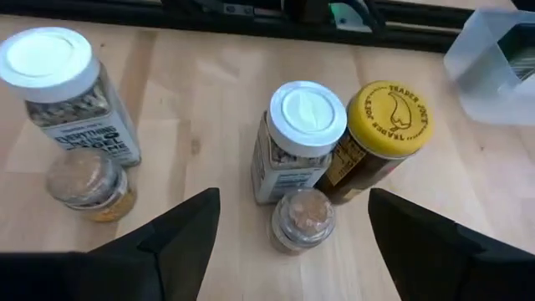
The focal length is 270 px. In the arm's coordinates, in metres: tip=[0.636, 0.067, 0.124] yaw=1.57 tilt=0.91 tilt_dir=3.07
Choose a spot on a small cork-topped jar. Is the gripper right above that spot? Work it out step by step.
Small cork-topped jar: pixel (303, 219)
Going straight down, the gripper lands at: (269, 255)
Error right in the picture: about 0.016 m
Error up in the picture: about 0.013 m
Picture right, in the arm's axes = (cos(yaw), sin(yaw)) = (cos(1.57), sin(1.57)) = (0.001, 1.000)
Picture up, in the arm's axes = (-sin(yaw), cos(yaw)) = (-1.000, 0.001)
Move = error right * picture right + error up * picture up = 0.016 * (0.001, 1.000) + 0.013 * (-1.000, 0.001) = (-0.013, 0.016) m
Goal = tip + move = (0.636, 0.067) + (-0.013, 0.016) = (0.623, 0.083) m
Length of the move = sqrt((-0.013)^2 + 0.016^2) = 0.021 m
Lined up (within 0.02 m)? 0.021 >= 0.02, so no
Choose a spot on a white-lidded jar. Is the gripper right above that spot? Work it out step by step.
White-lidded jar: pixel (298, 143)
Going straight down, the gripper lands at: (269, 255)
Error right in the picture: about 0.005 m
Error up in the picture: about 0.037 m
Picture right, in the arm's axes = (cos(yaw), sin(yaw)) = (cos(1.57), sin(1.57)) = (0.001, 1.000)
Picture up, in the arm's axes = (-sin(yaw), cos(yaw)) = (-1.000, 0.001)
Move = error right * picture right + error up * picture up = 0.005 * (0.001, 1.000) + 0.037 * (-1.000, 0.001) = (-0.037, 0.005) m
Goal = tip + move = (0.636, 0.067) + (-0.037, 0.005) = (0.599, 0.072) m
Length of the move = sqrt((-0.037)^2 + 0.005^2) = 0.037 m
Lined up (within 0.02 m)? 0.037 >= 0.02, so no
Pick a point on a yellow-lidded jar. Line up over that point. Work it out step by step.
Yellow-lidded jar: pixel (380, 133)
Going straight down, the gripper lands at: (269, 255)
Error right in the picture: about 0.053 m
Error up in the picture: about 0.047 m
Picture right, in the arm's axes = (cos(yaw), sin(yaw)) = (cos(1.57), sin(1.57)) = (0.001, 1.000)
Picture up, in the arm's axes = (-sin(yaw), cos(yaw)) = (-1.000, 0.001)
Move = error right * picture right + error up * picture up = 0.053 * (0.001, 1.000) + 0.047 * (-1.000, 0.001) = (-0.047, 0.053) m
Goal = tip + move = (0.636, 0.067) + (-0.047, 0.053) = (0.589, 0.120) m
Length of the move = sqrt((-0.047)^2 + 0.053^2) = 0.071 m
Lined up already (within 0.02 m)? 0.071 >= 0.02, so no
